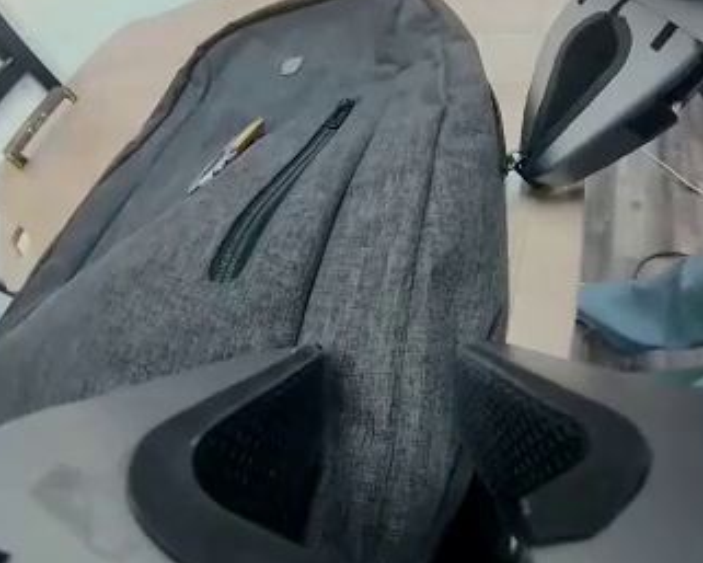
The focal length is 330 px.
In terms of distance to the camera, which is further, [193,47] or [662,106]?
[193,47]

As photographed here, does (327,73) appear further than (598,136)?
Yes

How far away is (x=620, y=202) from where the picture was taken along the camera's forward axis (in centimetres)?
81.1

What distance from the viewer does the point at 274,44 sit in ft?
0.868

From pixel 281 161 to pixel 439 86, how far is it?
0.341ft

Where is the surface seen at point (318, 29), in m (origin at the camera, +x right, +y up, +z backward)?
(-0.035, 0.227, -0.245)

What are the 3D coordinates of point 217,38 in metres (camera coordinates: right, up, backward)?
(-0.151, 0.248, -0.278)

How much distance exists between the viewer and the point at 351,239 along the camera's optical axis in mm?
121

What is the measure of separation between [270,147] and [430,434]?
6.56 inches

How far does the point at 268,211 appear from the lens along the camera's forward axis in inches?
5.16

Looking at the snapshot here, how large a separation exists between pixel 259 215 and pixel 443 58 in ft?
0.508

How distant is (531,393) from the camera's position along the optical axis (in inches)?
2.67

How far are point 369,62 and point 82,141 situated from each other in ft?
1.790

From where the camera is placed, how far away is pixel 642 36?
8.0cm

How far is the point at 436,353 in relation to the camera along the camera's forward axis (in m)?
0.107

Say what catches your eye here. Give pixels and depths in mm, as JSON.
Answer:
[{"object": "grey fabric", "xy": [388, 283], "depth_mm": 112}]

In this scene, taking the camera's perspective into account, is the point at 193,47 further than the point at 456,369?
Yes

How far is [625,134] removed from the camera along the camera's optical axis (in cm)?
10.6
